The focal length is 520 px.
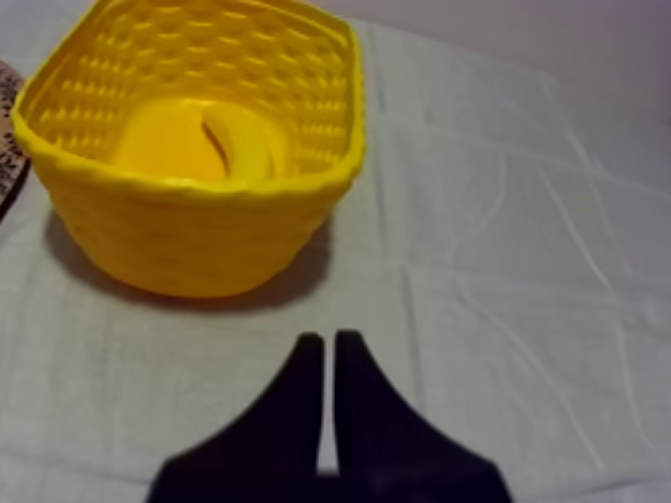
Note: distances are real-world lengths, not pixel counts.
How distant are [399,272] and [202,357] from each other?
145 millimetres

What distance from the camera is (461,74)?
1.845 feet

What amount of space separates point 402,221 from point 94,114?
0.759 ft

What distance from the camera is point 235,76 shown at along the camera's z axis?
39.5cm

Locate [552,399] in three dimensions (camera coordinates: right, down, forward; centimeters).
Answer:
(14.2, 9.8, 31.2)

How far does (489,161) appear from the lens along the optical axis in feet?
1.52

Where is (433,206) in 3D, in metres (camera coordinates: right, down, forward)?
(0.076, -0.035, 0.400)

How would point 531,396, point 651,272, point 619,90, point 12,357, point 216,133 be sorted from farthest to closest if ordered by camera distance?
point 619,90, point 651,272, point 216,133, point 531,396, point 12,357

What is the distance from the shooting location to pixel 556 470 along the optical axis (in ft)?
0.91

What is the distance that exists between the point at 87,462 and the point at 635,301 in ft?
1.39

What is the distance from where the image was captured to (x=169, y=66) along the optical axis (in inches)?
14.76

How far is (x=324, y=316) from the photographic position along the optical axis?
0.31m

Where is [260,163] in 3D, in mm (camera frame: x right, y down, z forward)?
(-51, -60, 350)

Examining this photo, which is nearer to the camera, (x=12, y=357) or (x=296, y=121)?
(x=12, y=357)

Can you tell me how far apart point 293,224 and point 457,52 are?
1.496ft

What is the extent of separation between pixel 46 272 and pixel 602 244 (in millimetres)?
444

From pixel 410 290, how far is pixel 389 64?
0.30m

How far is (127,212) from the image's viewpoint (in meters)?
0.22

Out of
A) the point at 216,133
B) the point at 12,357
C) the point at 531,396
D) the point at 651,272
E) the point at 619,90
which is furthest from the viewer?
the point at 619,90

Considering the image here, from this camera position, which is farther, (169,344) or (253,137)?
(253,137)

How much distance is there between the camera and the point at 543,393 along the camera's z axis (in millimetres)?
313

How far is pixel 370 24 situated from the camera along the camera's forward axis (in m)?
0.58

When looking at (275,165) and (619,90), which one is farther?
(619,90)
